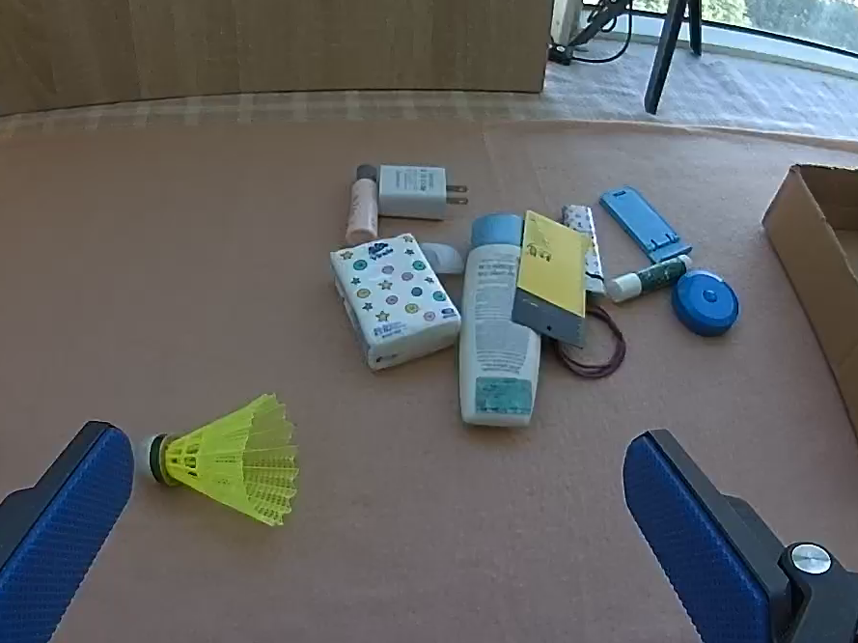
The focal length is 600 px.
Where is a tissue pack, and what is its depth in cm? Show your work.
Position in the image: (397, 300)
Edge pixels: (348, 316), (440, 281)
Size in pixels = sqrt((440 - 348)^2 + (316 - 281)^2) = 98 px
Actual size ≈ 5.7 cm
Depth = focal length * actual size / size in pixels = 600 * 5.7 / 98 = 34.9 cm
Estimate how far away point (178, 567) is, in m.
0.250
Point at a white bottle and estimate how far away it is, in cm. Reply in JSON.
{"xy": [498, 339], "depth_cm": 32.0}
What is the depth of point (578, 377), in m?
0.331
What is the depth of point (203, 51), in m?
0.494
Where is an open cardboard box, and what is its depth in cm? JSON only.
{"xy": [831, 349], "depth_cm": 32.6}
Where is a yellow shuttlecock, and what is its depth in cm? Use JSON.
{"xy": [237, 460], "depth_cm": 23.8}
